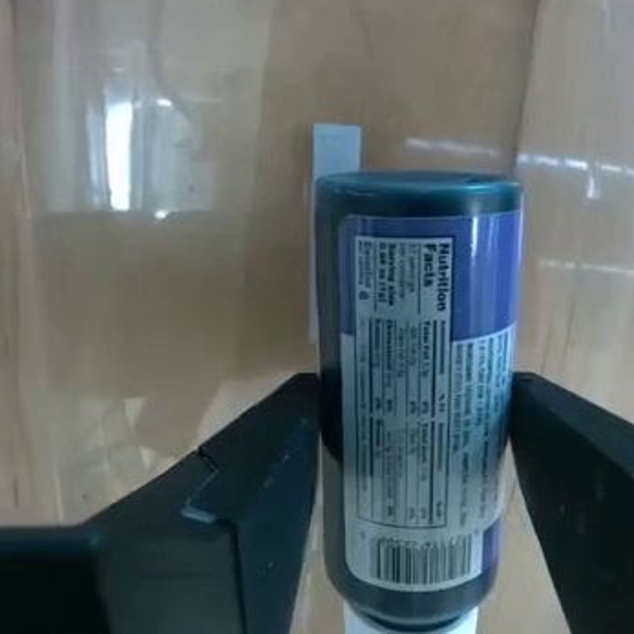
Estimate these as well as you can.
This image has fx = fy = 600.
- Say how far the tool tip is from the blue bottle at (417, 399). I need it in centimetres.
- 2.4 centimetres.
